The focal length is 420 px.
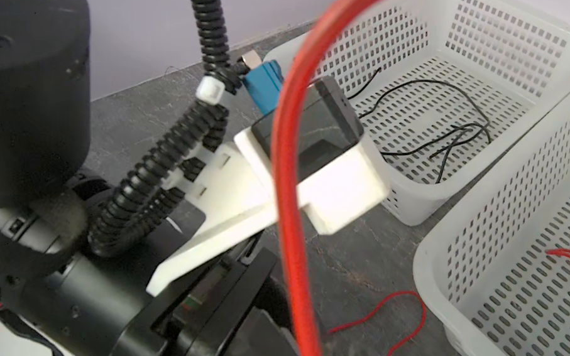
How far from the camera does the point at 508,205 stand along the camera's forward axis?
0.375 m

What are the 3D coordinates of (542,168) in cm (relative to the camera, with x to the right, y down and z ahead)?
(25.9, -0.9, 39.6)

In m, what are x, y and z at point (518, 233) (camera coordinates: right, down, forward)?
(0.238, 0.052, 0.409)

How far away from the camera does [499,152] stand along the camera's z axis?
362 millimetres

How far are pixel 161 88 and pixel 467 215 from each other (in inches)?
18.57

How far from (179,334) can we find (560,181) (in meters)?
0.447

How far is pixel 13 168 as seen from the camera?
0.144 metres

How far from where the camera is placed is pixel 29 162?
146 millimetres

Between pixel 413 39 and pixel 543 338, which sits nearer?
pixel 543 338

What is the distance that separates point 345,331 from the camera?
38.8cm

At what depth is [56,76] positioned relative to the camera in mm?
131

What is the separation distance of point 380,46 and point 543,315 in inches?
14.43

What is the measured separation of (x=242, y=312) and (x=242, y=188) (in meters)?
0.045

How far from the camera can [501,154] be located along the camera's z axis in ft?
1.186

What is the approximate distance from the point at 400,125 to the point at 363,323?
246 mm

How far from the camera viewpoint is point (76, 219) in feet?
0.564

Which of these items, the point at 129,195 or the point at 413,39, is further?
the point at 413,39

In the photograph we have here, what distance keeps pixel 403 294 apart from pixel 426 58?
14.49 inches

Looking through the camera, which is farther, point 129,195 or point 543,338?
point 543,338

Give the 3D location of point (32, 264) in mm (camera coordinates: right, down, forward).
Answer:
(-85, 26, 162)

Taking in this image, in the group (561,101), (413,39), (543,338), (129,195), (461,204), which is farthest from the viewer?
(413,39)

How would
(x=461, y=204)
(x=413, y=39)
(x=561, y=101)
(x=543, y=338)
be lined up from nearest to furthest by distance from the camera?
1. (x=461, y=204)
2. (x=543, y=338)
3. (x=561, y=101)
4. (x=413, y=39)

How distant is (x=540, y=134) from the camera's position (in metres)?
0.371
